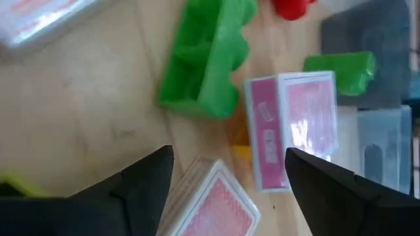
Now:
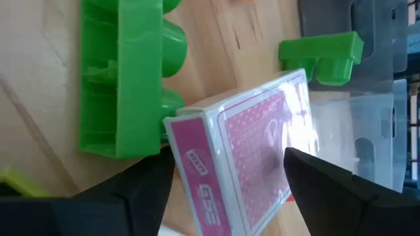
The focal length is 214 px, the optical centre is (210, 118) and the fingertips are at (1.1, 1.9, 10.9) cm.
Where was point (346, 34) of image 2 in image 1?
[362, 52]
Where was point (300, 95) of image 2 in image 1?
[328, 89]
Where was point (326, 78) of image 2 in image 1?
[344, 88]
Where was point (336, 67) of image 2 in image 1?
[354, 79]
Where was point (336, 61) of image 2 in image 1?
[353, 74]
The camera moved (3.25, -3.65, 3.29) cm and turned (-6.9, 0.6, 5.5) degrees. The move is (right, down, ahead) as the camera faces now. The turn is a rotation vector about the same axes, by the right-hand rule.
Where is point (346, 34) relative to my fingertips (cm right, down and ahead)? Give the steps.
Match in image 1: (362, 52)
Lens distortion: small
With the camera's turn undone = (362, 52) rotated by (6.9, -0.6, -5.5) degrees = (358, 8)
Disparity in y = 8 − 34 = -26 px
Pixels from centre = 8 − 118 = -110 px
Depth = (focal length × move down − pixels from centre × move ahead) ÷ disparity = (214 × (-3.65) − (-110) × 3.29) ÷ (-26) = (-781.1 − (-361.9)) ÷ (-26) = -419.2 ÷ (-26) = 16.1 cm
Right of the camera ≈ 10.4 cm
Down from the camera ≈ -6.4 cm
From the fingertips = (right, down, depth) − fingertips = (10.4, -6.4, 16.1) − (1.1, 1.9, 10.9) = (9.3, -8.3, 5.2) cm
Between the fingers? no
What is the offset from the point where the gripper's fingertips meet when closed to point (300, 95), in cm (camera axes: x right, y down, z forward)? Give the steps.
Match in image 1: (328, 89)
Lens distortion: small
With the camera's turn undone = (328, 89) rotated by (6.9, -0.6, -5.5) degrees = (324, 51)
Disparity in y = 51 − 95 = -44 px
Pixels from centre = 51 − 118 = -67 px
Depth = (focal length × move down − pixels from centre × move ahead) ÷ disparity = (214 × (-3.65) − (-67) × 3.29) ÷ (-44) = (-781.1 − (-220.43)) ÷ (-44) = -560.67 ÷ (-44) = 12.7 cm
Right of the camera = (x − centre x) × depth ÷ focal length = (300 − 210) × 12.7 ÷ 214 = 5.3 cm
Down from the camera = (y − centre y) × depth ÷ focal length = (95 − 118) × 12.7 ÷ 214 = -1.4 cm
From the fingertips = (right, down, depth) − fingertips = (5.3, -1.4, 12.7) − (1.1, 1.9, 10.9) = (4.2, -3.3, 1.8) cm
Between the fingers? no
